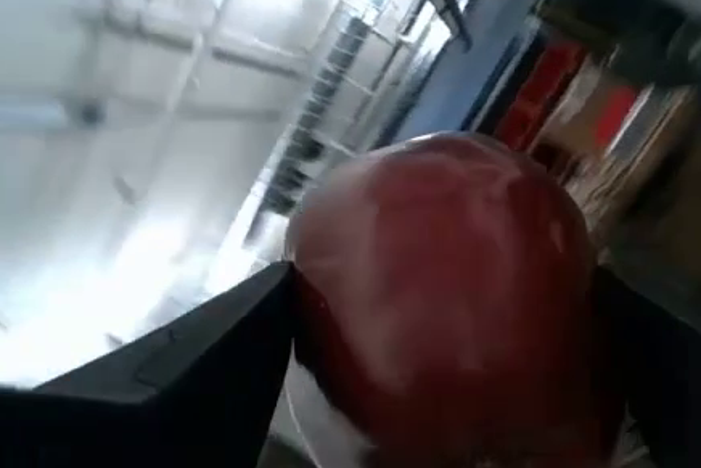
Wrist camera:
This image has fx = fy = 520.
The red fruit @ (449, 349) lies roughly 0.026 metres from the fingertips.
